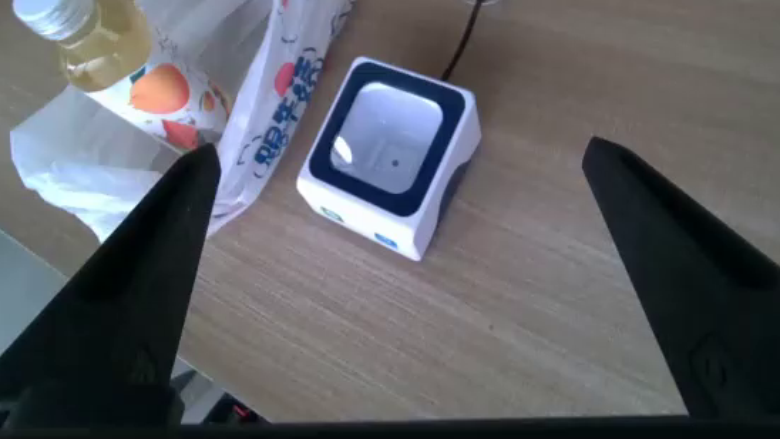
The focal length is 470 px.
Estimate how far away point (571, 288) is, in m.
0.319
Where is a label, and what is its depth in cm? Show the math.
Position in the image: (165, 97)
Endpoints: (141, 129), (198, 70)
Size in pixels = sqrt((198 - 141)^2 + (129 - 70)^2) = 82 px
Real size: about 6.4 cm
Distance from the camera = focal length * real size / size in pixels = 470 * 6.4 / 82 = 36.7 cm
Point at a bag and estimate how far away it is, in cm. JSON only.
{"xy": [251, 3], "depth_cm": 45.6}
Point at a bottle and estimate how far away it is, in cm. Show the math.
Position in the image: (121, 63)
Endpoints: (88, 93), (153, 28)
Size in pixels = sqrt((153 - 88)^2 + (93 - 28)^2) = 92 px
Real size: about 6.1 cm
Distance from the camera = focal length * real size / size in pixels = 470 * 6.1 / 92 = 31.2 cm
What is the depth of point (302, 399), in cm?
32.9
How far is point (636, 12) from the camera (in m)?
0.389
